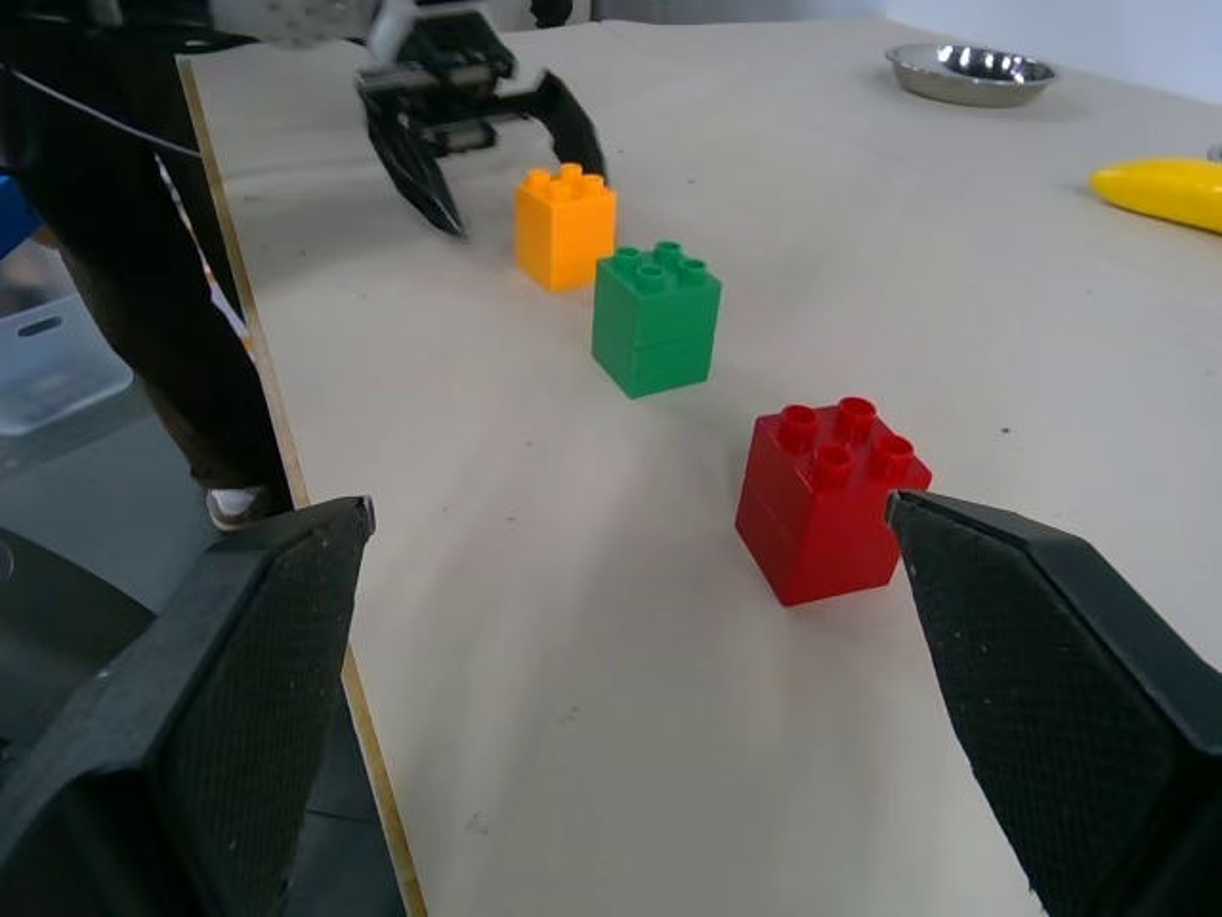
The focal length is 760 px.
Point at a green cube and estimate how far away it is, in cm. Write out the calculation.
Location: (655, 297)
Edges: (657, 245), (657, 390)
Apparent span = 390 − 245 = 145 px
Real span ≈ 4.9 cm
Distance = focal length × real span ÷ apparent span = 760 × 4.9 ÷ 145 = 25.7 cm
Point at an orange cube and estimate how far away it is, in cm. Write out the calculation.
Location: (566, 211)
Edges: (566, 165), (566, 289)
Apparent span = 289 − 165 = 124 px
Real span ≈ 4.9 cm
Distance = focal length × real span ÷ apparent span = 760 × 4.9 ÷ 124 = 30.0 cm
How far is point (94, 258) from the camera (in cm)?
91.2
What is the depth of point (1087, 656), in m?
0.065
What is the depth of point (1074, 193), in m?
0.442
